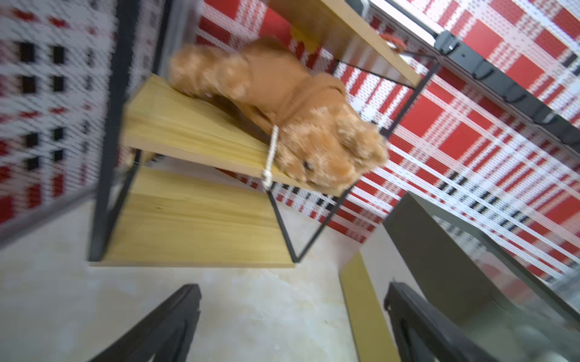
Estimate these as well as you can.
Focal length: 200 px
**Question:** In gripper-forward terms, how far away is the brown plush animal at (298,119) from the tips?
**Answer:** 17.6 centimetres

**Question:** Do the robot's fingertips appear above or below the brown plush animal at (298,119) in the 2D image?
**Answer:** below

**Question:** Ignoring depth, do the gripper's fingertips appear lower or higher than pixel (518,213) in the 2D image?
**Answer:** lower

